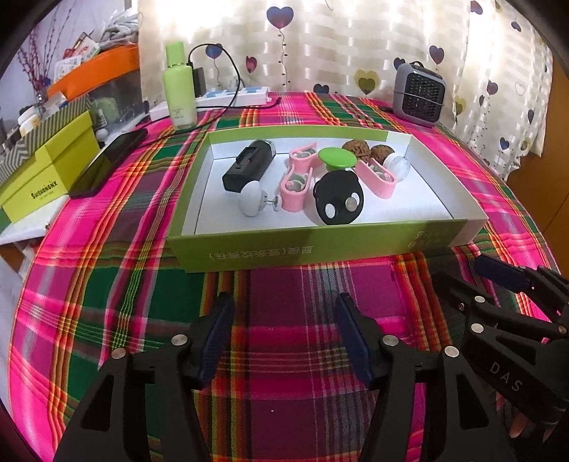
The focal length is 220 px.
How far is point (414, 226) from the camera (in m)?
0.118
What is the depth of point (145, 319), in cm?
11.3
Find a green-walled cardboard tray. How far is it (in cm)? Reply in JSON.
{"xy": [320, 246], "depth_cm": 12.3}
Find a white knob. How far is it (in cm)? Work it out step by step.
Pixel: (250, 202)
Edges: (249, 216), (265, 192)
Size in pixels = sqrt((265 - 249)**2 + (216 - 192)**2) = 29 px
Physical size ~ 2.2 cm
Depth = focal length * physical size / size in pixels = 220 * 2.2 / 29 = 16.7 cm
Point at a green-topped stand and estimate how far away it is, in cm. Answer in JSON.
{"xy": [336, 158], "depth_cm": 16.9}
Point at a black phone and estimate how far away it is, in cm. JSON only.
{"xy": [110, 162], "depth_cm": 22.7}
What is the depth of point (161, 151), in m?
0.248
